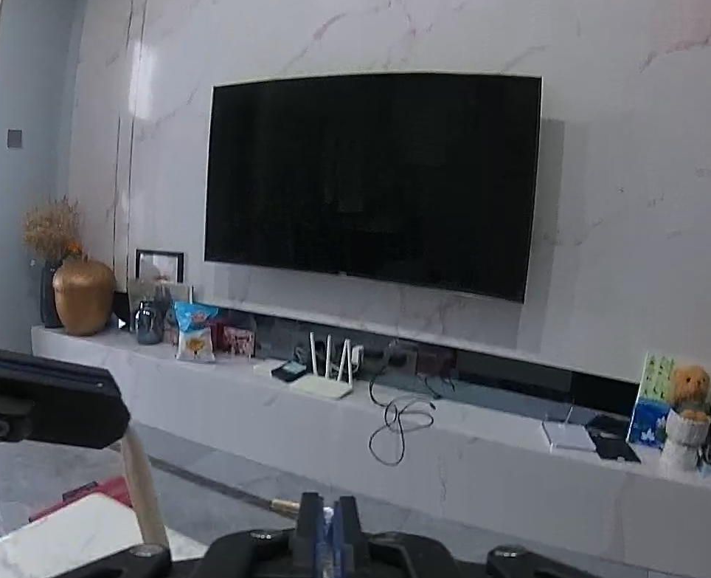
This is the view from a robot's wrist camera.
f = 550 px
Q1. Can you estimate how far the TV located at (370,184) is from the point at (167,20)? I need it in m. Use a full sentence.
A1. The distance from the point at (167,20) to the TV located at (370,184) is 1.37 metres.

Q2. Which object has the greater depth, the point at (648,297) or the point at (222,96)? Use a full sentence.
A2. In this photo, of the point at (648,297) and the point at (222,96), the more distant one is the point at (222,96).

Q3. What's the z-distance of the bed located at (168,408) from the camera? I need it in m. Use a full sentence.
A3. There isn't a bed in this view.

Q4. What's the distance from my viewpoint to the point at (586,142)? I need it in m. Use a full sentence.
A4. The point at (586,142) appears at a camera distance of 1.60 metres.

